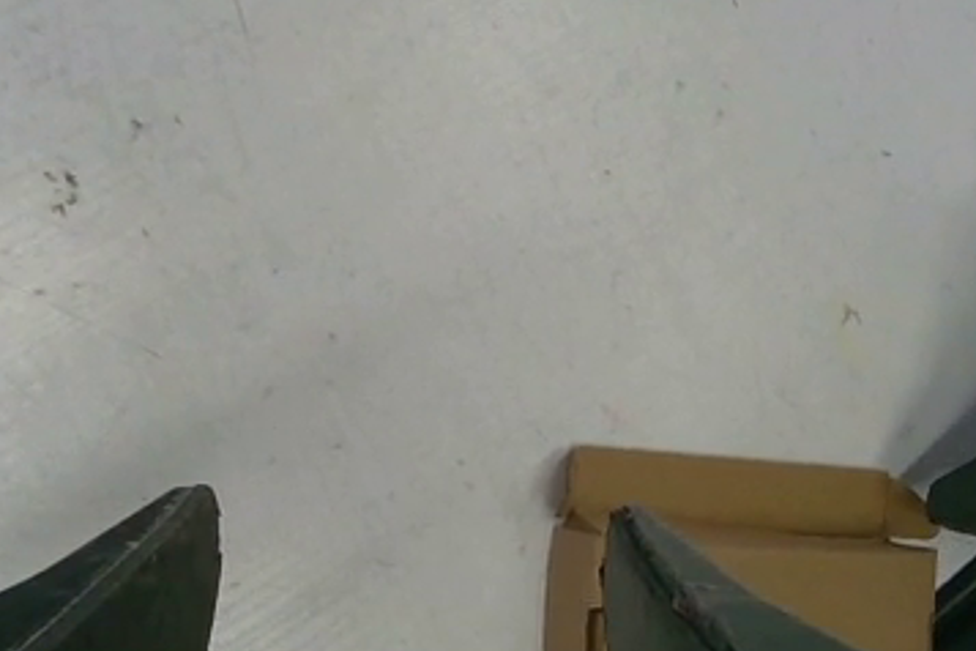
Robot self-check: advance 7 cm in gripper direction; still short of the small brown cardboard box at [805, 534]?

yep

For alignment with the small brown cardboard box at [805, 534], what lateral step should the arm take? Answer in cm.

12.4 right

